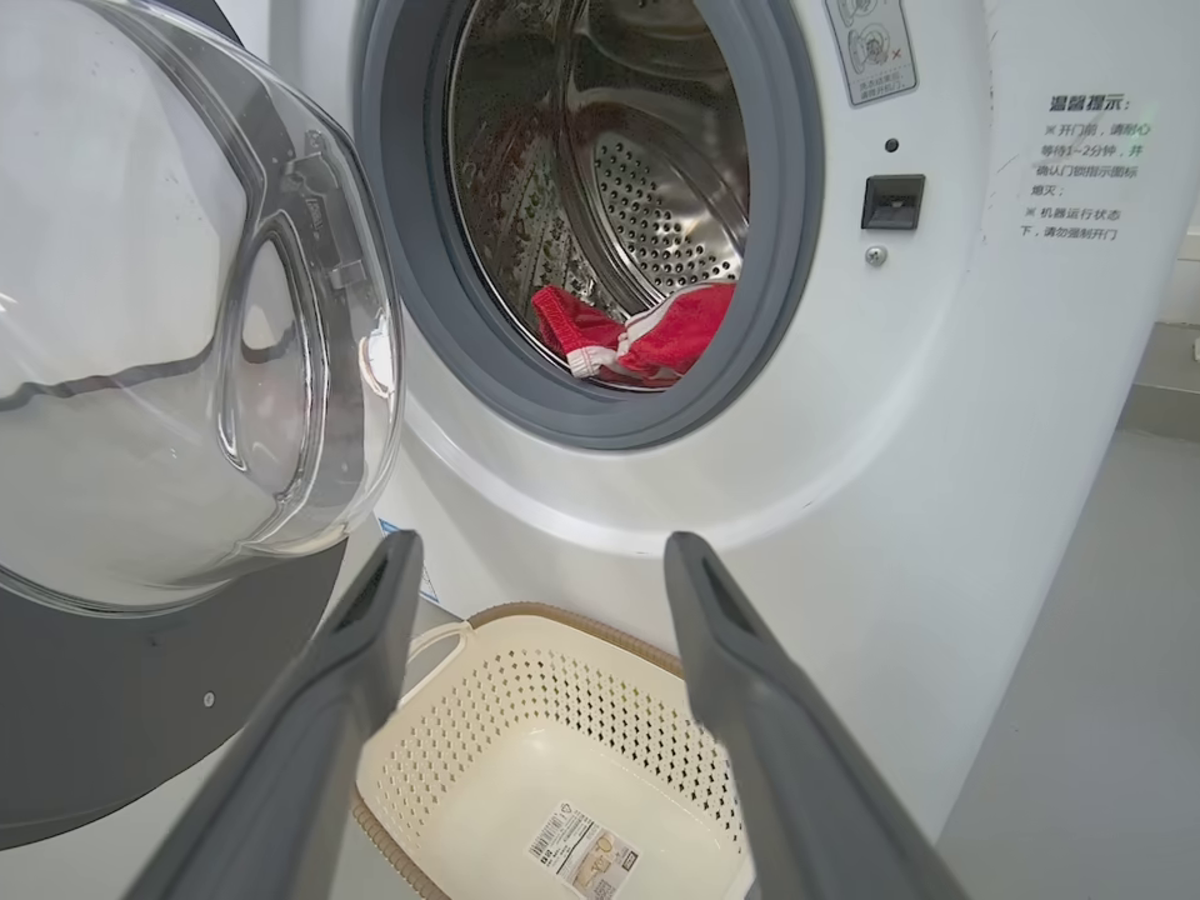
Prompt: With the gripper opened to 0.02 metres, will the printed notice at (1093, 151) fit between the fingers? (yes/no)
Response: no

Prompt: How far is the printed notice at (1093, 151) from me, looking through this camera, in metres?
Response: 0.194 metres

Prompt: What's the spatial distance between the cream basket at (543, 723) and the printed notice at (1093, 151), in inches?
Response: 22.2 inches

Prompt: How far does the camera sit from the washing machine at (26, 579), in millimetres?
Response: 230 millimetres

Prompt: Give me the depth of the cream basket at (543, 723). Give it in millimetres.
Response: 612 millimetres

